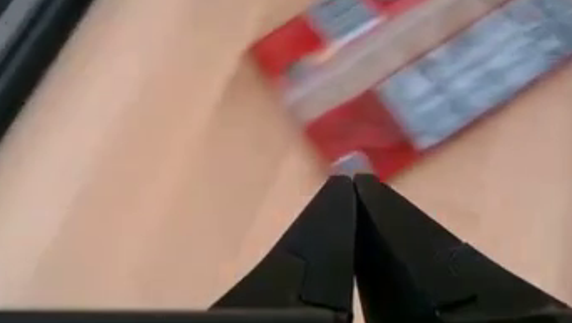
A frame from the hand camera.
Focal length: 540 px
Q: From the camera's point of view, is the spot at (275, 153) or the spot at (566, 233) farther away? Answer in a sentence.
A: I'd go with the spot at (275, 153).
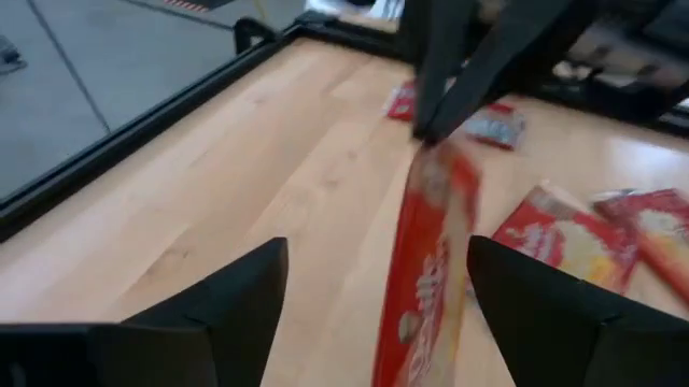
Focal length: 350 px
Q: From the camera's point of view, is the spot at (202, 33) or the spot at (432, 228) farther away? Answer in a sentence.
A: I'd go with the spot at (202, 33).
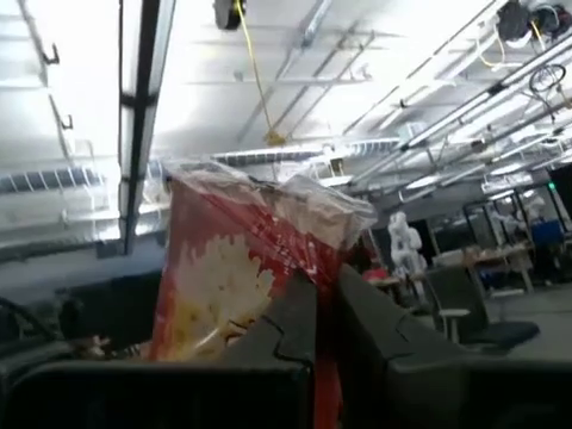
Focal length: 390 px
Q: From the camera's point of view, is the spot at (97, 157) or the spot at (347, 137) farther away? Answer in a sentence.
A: I'd go with the spot at (347, 137).
